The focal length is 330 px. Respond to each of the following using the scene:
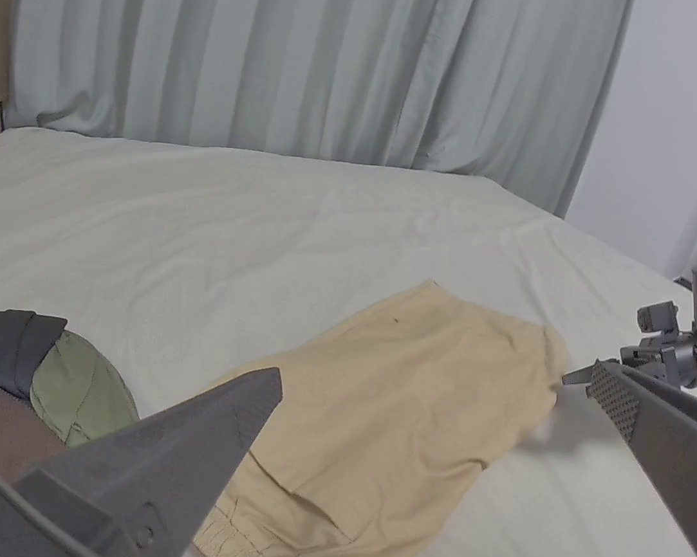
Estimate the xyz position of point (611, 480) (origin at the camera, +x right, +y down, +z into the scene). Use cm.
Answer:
(26.1, 23.9, 27.1)

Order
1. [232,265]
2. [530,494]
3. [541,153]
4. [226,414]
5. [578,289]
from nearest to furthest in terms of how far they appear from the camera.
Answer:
[226,414] < [530,494] < [232,265] < [578,289] < [541,153]

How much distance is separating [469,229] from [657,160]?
158.6 centimetres

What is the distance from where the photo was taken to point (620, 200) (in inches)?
61.46

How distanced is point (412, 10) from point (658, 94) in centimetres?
156.9

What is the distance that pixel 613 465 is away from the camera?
11.25 inches

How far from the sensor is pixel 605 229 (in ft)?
5.51

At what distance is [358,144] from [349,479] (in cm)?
121.9

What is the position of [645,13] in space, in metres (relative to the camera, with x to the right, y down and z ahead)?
(1.714, -1.534, 1.047)

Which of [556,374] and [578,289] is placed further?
[578,289]

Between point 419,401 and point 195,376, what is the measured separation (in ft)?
0.76

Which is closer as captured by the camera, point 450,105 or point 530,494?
point 530,494

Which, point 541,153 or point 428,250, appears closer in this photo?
point 428,250

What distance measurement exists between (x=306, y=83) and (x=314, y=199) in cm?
51.5

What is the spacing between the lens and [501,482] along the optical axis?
0.28 metres

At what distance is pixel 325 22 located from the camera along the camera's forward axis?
0.91m

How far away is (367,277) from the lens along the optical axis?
1.838 feet

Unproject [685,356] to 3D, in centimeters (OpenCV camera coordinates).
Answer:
(31.9, 9.9, 22.6)

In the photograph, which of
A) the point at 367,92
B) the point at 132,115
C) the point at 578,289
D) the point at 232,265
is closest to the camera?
the point at 232,265

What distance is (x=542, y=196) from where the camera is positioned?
1.75m

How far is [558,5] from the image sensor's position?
102.8 centimetres

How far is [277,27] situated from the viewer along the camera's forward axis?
88.2 cm

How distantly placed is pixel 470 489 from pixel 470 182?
1310 millimetres
